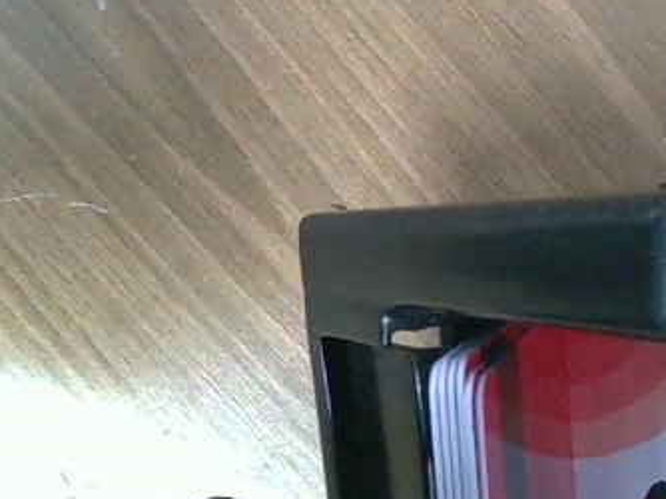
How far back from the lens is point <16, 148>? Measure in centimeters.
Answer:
About 14.6 centimeters
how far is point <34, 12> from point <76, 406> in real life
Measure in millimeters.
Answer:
About 69 millimeters
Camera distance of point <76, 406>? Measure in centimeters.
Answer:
About 14.7 centimeters
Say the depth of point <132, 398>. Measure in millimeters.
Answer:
About 144 millimeters
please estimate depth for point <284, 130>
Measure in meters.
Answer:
About 0.133 meters
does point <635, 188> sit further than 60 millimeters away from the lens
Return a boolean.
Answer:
True
